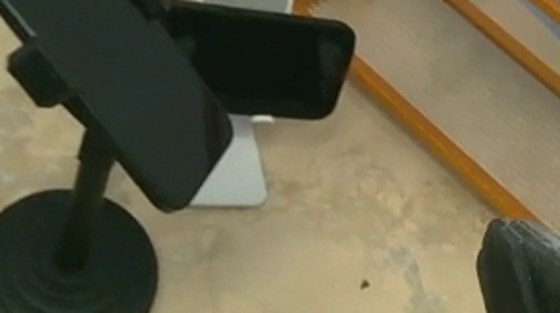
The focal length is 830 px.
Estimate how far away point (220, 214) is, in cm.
57.5
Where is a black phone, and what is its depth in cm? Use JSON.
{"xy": [268, 56], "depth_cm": 56.1}
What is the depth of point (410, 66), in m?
0.74
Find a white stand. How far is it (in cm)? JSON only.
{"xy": [233, 189], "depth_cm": 58.5}
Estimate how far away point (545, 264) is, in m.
0.13
